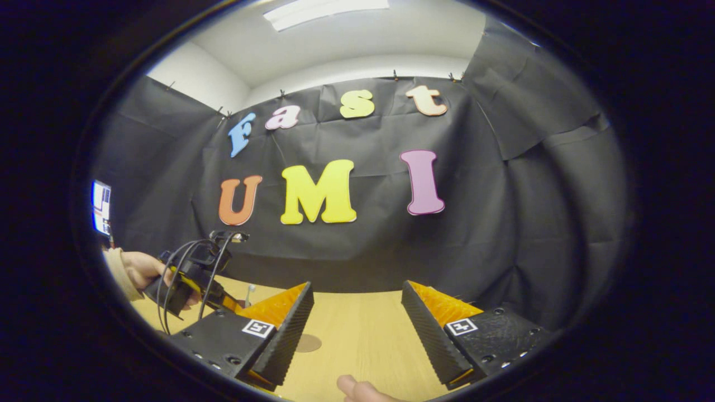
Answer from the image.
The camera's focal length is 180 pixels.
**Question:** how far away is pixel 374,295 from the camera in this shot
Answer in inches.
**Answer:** 25.5 inches.

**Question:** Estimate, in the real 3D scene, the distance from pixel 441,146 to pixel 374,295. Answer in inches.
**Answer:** 30.4 inches.

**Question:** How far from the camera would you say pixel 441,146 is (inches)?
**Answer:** 27.2 inches.

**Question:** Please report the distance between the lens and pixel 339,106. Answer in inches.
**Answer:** 36.5 inches.

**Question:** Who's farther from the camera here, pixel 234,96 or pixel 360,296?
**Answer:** Pixel 234,96.

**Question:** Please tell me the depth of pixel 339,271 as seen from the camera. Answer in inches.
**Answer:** 27.1 inches.

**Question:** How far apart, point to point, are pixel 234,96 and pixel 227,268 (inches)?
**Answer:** 81.8 inches.

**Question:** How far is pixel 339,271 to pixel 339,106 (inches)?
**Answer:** 40.1 inches.

